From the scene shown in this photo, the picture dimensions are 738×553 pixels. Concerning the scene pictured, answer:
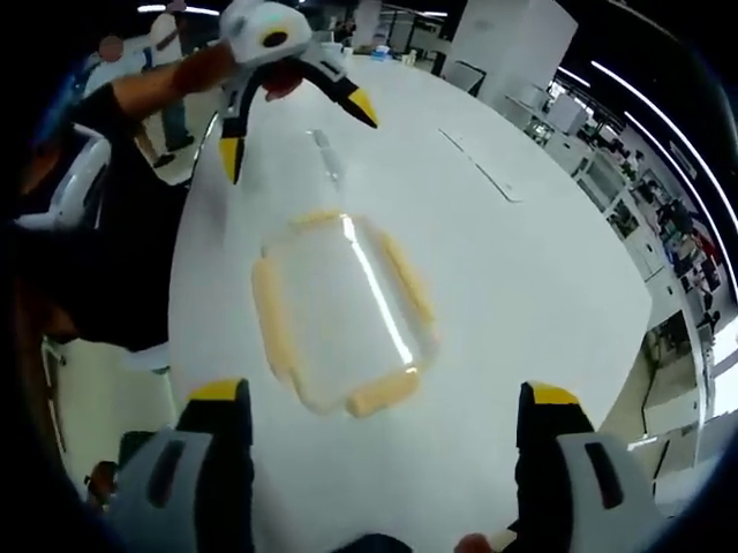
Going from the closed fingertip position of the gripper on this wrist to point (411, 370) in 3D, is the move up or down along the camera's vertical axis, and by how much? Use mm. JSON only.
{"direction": "down", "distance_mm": 30}

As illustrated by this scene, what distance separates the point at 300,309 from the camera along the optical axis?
8.84 inches

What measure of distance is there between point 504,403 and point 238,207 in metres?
0.41

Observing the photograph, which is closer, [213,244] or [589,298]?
[213,244]

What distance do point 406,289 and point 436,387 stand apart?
4.20 inches

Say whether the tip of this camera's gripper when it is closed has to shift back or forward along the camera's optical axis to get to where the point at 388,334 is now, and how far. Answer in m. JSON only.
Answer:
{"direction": "forward", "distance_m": 0.102}

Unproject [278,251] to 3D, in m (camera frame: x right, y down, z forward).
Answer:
(-0.114, -0.031, 0.252)

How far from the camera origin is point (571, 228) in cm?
44.7

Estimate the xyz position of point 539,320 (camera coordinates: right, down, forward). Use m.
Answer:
(0.216, 0.057, 0.281)

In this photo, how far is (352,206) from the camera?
1.030 feet

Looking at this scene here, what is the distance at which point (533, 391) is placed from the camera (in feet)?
0.30

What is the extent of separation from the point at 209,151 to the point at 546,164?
3.263ft

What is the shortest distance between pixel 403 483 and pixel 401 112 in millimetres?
768

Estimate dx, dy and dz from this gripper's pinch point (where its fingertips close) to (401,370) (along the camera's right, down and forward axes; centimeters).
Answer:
(0.7, 2.9, 8.7)

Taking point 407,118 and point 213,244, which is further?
point 407,118

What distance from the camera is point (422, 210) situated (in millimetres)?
340

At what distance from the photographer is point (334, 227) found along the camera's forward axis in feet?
0.93

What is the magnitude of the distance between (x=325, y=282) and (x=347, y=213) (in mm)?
107

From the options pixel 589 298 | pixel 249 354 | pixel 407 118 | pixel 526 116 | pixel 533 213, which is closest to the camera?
pixel 249 354

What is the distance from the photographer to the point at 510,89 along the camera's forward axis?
1858mm

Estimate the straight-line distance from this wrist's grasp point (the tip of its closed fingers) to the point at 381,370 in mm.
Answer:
88

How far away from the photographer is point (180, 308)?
0.640 feet

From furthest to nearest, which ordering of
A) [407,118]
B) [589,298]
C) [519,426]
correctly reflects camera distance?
[407,118] → [589,298] → [519,426]

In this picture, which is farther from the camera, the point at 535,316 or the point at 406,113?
the point at 406,113

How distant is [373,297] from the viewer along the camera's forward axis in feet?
0.81

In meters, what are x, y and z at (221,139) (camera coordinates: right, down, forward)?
(-0.153, -0.134, 0.167)

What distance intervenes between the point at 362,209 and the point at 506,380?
27.9 cm
